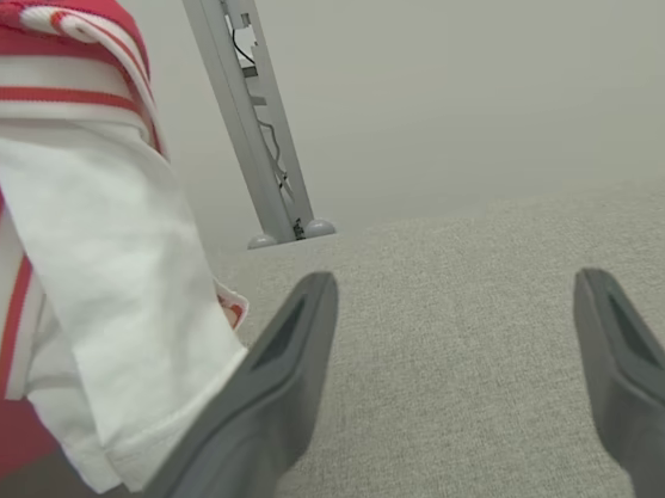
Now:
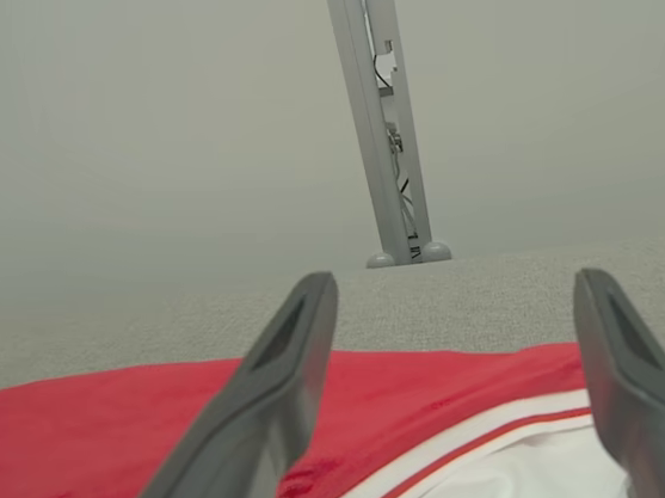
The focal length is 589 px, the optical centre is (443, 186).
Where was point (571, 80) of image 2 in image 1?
[438, 49]
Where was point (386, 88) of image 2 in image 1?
[249, 68]
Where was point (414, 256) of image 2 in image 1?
[297, 234]
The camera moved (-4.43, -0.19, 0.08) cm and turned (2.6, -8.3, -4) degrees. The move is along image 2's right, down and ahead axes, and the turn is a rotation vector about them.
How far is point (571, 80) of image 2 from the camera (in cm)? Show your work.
Match in image 1: (438, 49)
Lens distortion: small
Without the rotation = (438, 49) rotated by (-2.6, 8.3, 4) degrees = (532, 79)
Parallax in x = 532 - 571 = -39 px
Pixels from centre = 532 - 443 = 89 px
Depth = (focal length × move right - pixels from centre × move ahead) / parallax = (589 × (-4.43) - 89 × 0.08) / (-39) = (-2609.27 - 7.12) / (-39) = -2616.39 / (-39) = 67.1 cm
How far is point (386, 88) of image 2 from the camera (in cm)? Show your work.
Match in image 1: (249, 68)
Lens distortion: small
Without the rotation = (249, 68) rotated by (-2.6, 8.3, 4) degrees = (348, 89)
Parallax in x = 348 - 386 = -38 px
Pixels from centre = 348 - 443 = -95 px
Depth = (focal length × move right - pixels from centre × move ahead) / parallax = (589 × (-4.43) - (-95) × 0.08) / (-38) = (-2609.27 - (-7.6)) / (-38) = -2601.67 / (-38) = 68.5 cm
